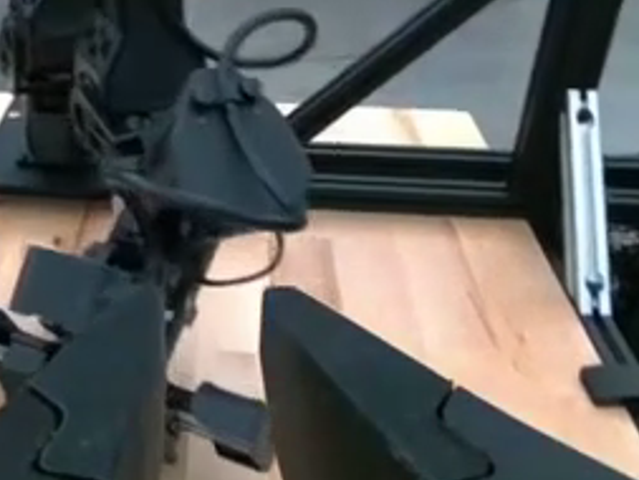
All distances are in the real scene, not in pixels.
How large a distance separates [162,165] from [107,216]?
10.44 inches

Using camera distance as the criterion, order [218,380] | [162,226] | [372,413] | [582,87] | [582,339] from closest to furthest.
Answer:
[372,413], [162,226], [218,380], [582,339], [582,87]

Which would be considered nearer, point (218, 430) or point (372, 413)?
point (372, 413)

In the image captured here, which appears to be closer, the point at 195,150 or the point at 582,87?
the point at 195,150

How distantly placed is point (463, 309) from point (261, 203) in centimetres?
25.3

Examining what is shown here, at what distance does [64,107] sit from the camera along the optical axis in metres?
0.582

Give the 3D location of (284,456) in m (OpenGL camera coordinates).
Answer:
(-0.005, -0.025, -0.097)

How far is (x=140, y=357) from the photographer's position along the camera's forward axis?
8.2cm

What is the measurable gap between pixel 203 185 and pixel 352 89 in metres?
0.279

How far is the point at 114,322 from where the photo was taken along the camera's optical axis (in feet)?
0.299

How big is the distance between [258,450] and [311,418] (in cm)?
30.4

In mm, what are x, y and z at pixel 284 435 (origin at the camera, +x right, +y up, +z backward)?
(-4, -22, -96)

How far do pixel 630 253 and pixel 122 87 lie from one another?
1.416 ft

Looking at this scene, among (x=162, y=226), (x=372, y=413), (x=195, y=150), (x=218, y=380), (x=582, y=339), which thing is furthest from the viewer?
(x=582, y=339)

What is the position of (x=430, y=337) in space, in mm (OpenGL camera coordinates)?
(64, -59, -534)

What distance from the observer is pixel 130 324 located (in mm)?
90

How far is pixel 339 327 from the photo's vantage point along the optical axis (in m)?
0.093

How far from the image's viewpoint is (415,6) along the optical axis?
3.529 meters

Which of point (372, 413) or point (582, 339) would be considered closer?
point (372, 413)

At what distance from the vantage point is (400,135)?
2.469ft

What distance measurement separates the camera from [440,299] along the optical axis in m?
0.567

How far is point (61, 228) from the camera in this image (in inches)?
22.79
